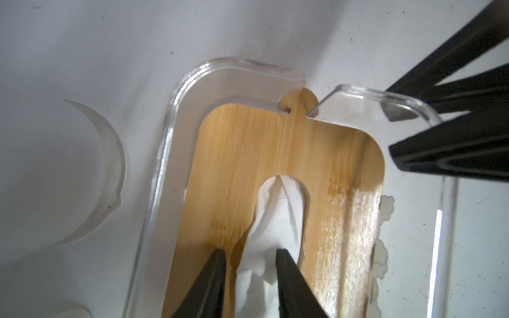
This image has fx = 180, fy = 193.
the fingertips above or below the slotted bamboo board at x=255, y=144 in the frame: below
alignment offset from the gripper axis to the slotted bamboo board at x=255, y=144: right: 0.2 centimetres; up: 4.9 centimetres
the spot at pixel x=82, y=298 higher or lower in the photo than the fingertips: lower
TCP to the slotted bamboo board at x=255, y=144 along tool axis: 2.7 centimetres
